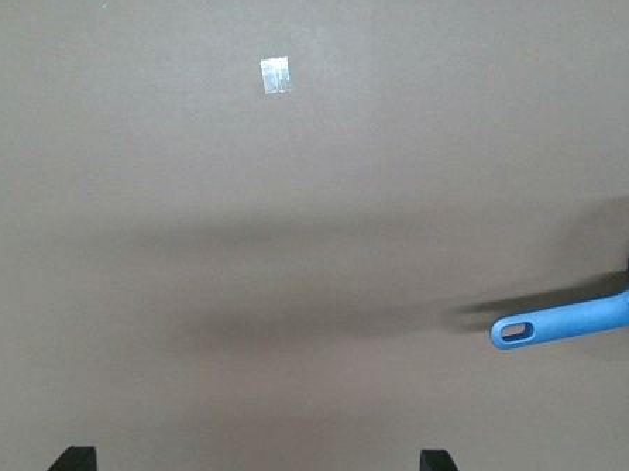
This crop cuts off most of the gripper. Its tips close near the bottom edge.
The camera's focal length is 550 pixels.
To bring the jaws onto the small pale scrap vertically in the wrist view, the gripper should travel 0.192 metres up.
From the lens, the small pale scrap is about 0.497 metres away.
